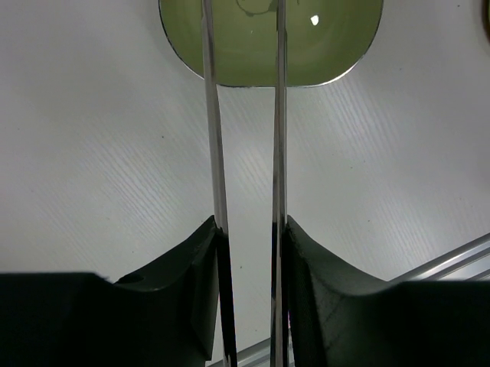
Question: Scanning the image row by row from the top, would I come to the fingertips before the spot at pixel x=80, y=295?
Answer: Yes.

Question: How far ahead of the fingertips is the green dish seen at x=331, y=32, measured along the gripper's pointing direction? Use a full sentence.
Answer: The forward offset of the green dish seen at x=331, y=32 from the gripper's fingertips along the tool axis is 145 mm.

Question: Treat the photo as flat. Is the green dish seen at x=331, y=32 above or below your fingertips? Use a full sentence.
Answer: In the photo, the green dish seen at x=331, y=32 is above the fingertips.

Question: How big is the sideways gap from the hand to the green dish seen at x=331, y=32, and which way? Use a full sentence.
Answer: To be in line with the green dish seen at x=331, y=32, the fingertips should slide 58 mm right.

